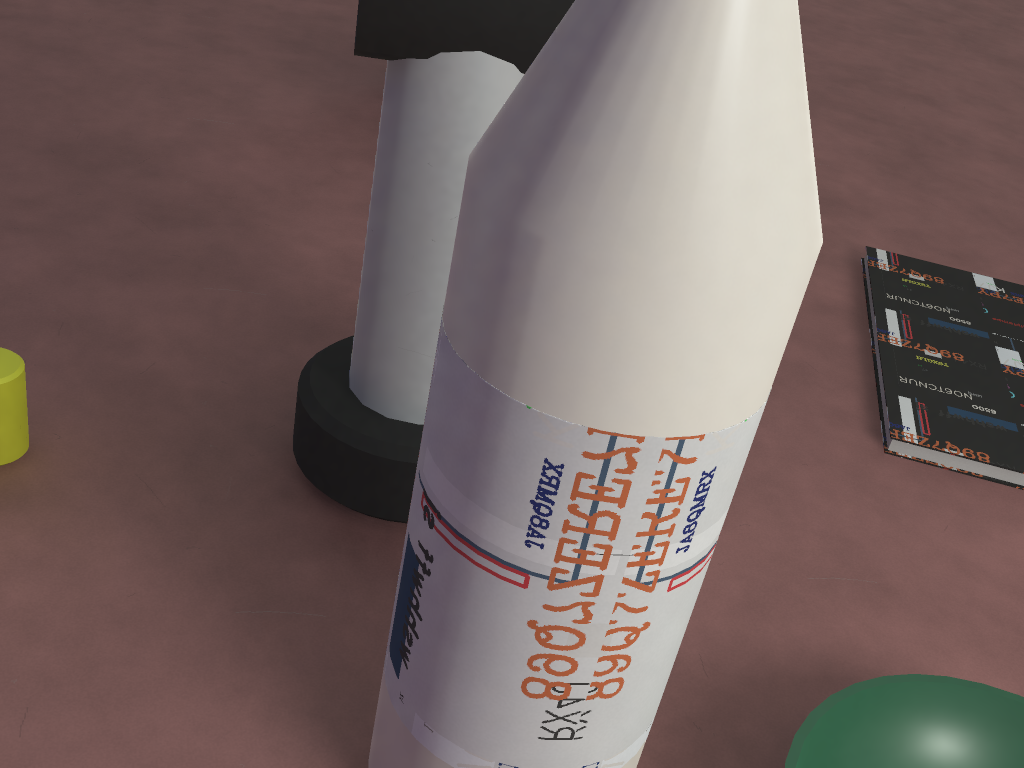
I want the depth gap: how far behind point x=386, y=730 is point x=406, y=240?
75 mm
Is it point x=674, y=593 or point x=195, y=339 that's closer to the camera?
Point x=674, y=593
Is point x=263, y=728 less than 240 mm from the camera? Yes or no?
No
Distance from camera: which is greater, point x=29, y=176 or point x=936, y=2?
Point x=936, y=2
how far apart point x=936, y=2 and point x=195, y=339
1249 mm
